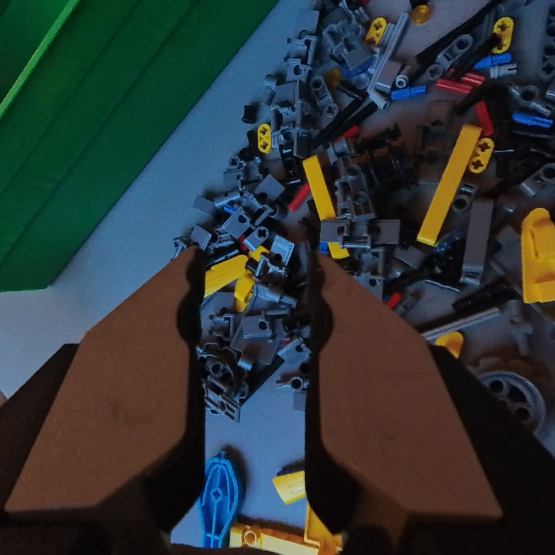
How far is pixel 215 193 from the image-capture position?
258 mm

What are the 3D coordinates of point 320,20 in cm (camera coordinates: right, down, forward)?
(2.0, -13.0, 23.4)

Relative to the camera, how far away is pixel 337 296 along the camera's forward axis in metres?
0.110

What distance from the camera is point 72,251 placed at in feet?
0.938

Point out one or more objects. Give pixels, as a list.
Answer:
- gray wheel [512, 391]
- green bin [49, 26]

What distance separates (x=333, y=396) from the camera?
81 millimetres

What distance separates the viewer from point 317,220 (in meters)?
0.229

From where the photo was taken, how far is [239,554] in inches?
8.72

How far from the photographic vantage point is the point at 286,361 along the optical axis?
0.230 meters

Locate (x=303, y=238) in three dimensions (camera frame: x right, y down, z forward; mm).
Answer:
(12, -19, 234)

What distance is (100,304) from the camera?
0.931 feet
